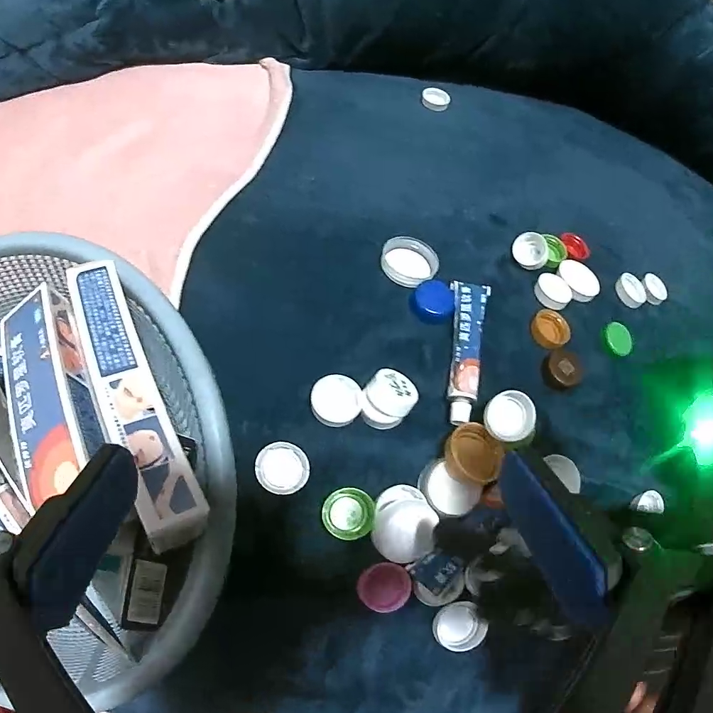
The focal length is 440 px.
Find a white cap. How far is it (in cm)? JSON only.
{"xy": [334, 398], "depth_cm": 24.5}
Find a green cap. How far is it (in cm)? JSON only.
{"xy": [350, 510], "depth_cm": 22.2}
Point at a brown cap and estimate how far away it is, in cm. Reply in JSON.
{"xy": [547, 327], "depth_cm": 27.8}
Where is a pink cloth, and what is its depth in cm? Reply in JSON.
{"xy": [168, 141], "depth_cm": 34.5}
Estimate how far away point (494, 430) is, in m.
0.24
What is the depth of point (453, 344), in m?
0.27
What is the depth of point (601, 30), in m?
0.32
